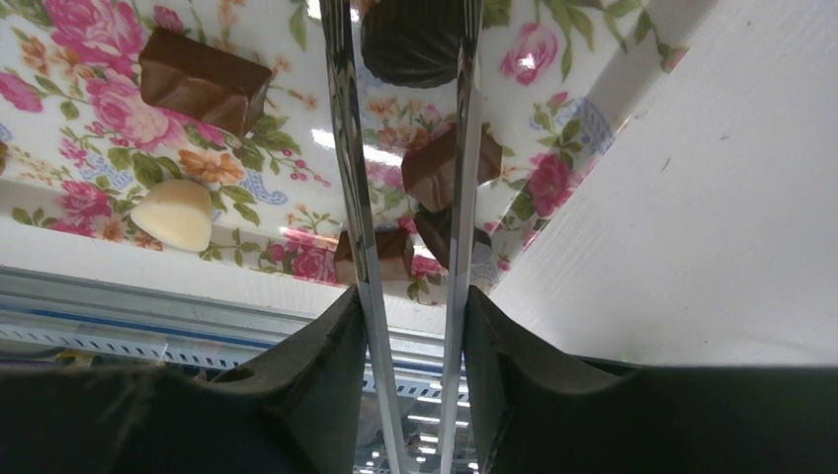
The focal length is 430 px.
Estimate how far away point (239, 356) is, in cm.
34.1
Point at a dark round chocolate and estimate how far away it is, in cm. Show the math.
Location: (411, 43)
Edges: (362, 43), (458, 43)
Size in the image = 458 - 362 = 96 px
Physical size ≈ 2.7 cm
Depth = focal length × physical size / size in the image = 430 × 2.7 / 96 = 12.1 cm
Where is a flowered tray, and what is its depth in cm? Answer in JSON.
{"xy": [574, 56], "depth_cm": 13.3}
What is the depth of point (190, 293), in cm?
26.5
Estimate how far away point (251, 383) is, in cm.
6.5
